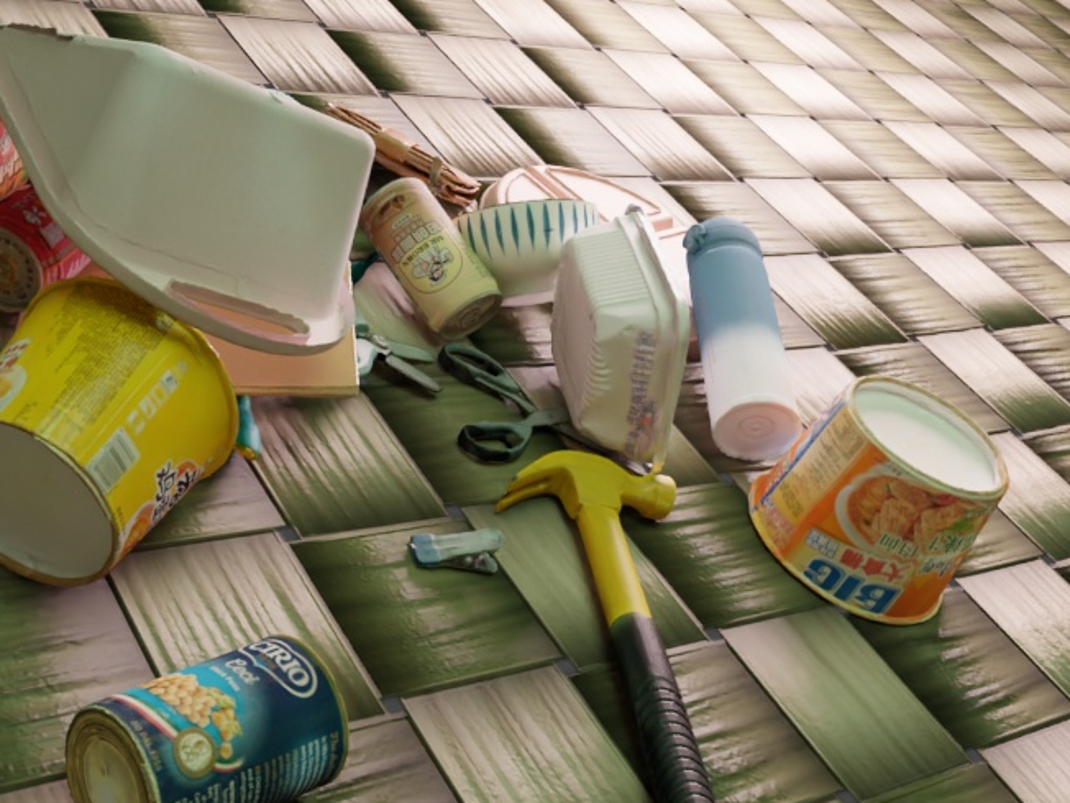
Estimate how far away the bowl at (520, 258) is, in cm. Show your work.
Endpoints: (456, 220), (602, 220)
True span ~ 11.1 cm
Apparent span = 602 - 456 = 146 px
Focal length ~ 1510 px
Depth = focal length * true span / apparent span = 1510 * 11.1 / 146 = 114.8 cm
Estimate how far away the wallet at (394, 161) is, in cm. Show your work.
Endpoints: (323, 108), (479, 196)
True span ~ 14.7 cm
Apparent span = sqrt((479 - 323)**2 + (196 - 108)**2) = 179 px
Depth = focal length * true span / apparent span = 1510 * 14.7 / 179 = 124.0 cm
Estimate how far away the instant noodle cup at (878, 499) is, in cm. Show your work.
Endpoints: (936, 397), (820, 597)
True span ~ 15.9 cm
Apparent span = sqrt((936 - 820)**2 + (597 - 397)**2) = 231 px
Depth = focal length * true span / apparent span = 1510 * 15.9 / 231 = 103.9 cm
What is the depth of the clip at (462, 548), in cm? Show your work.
Endpoints: (408, 544), (503, 544)
True span ~ 5.7 cm
Apparent span = 503 - 408 = 95 px
Depth = focal length * true span / apparent span = 1510 * 5.7 / 95 = 90.6 cm
